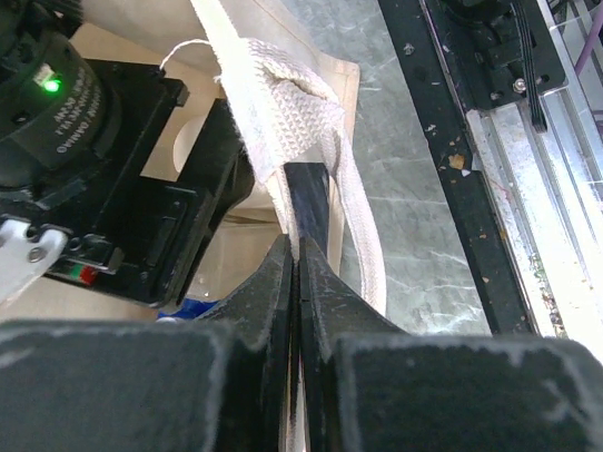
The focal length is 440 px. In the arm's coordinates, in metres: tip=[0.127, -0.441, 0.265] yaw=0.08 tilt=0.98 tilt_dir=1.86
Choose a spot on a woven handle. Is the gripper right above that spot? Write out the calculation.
Woven handle: at (292, 121)
Where the gripper would land: (394, 235)
Error right in the image ≈ -0.002 m
Error up in the image ≈ 0.041 m
Image right, in the arm's axes = (cos(yaw), sin(yaw)) = (cos(0.08), sin(0.08)) = (0.997, 0.080)
Image up, in the arm's axes = (-sin(yaw), cos(yaw)) = (-0.080, 0.997)
Move = error right × image right + error up × image up = -0.002 × (0.997, 0.080) + 0.041 × (-0.080, 0.997) = (-0.005, 0.041) m
New position = tip + move = (0.127, -0.441) + (-0.005, 0.041) = (0.122, -0.400) m
Distance to move = √((-0.005)² + 0.041²) = 0.041 m
Lined up (within 0.02 m)? 0.041 ≥ 0.02, so no
